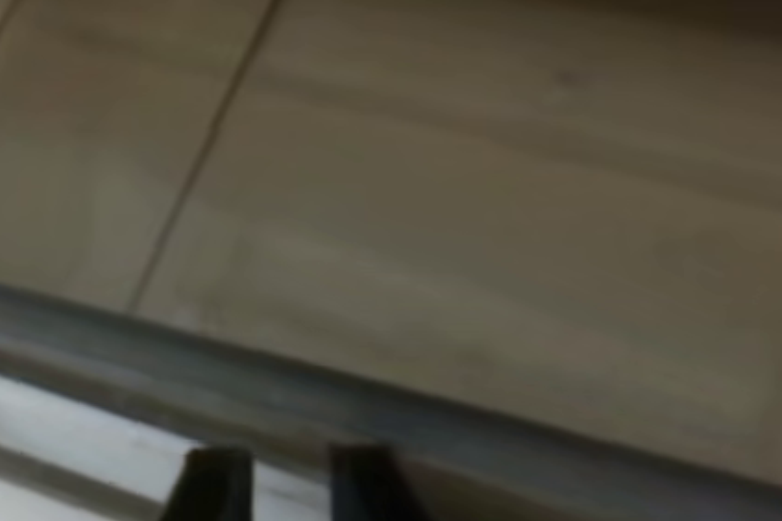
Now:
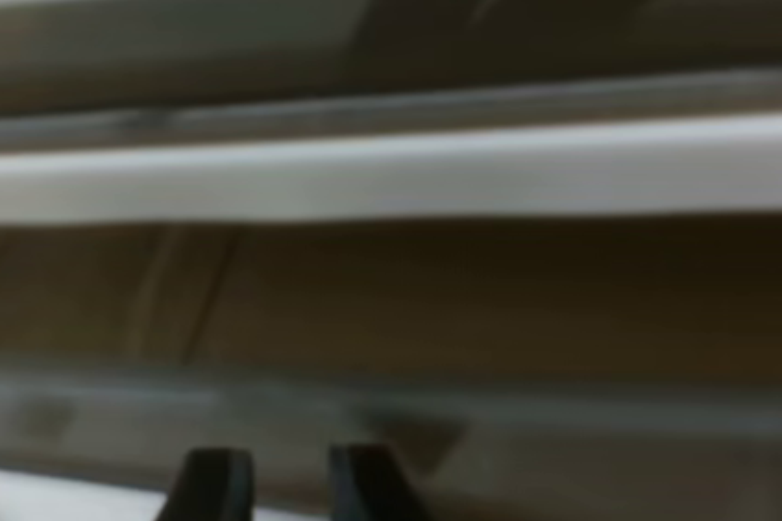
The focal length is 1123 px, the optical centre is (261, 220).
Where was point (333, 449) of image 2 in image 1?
on the gripper
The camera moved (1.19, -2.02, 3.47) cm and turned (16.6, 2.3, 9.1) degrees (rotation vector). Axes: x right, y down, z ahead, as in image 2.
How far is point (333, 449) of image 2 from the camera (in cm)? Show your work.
In image 1: it moves with the camera, so can't triangulate
Depth ≈ 11.4 cm
